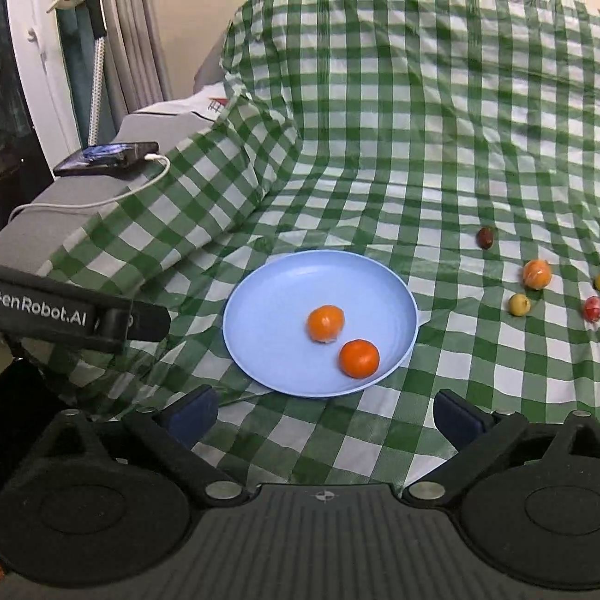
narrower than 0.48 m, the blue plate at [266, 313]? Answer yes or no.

Yes

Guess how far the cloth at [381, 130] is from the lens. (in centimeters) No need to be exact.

It's 59 cm away.

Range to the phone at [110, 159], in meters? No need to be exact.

The depth is 0.35 m.

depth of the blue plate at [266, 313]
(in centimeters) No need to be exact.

Estimated at 37 cm.

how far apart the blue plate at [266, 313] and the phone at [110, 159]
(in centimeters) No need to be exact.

~29 cm

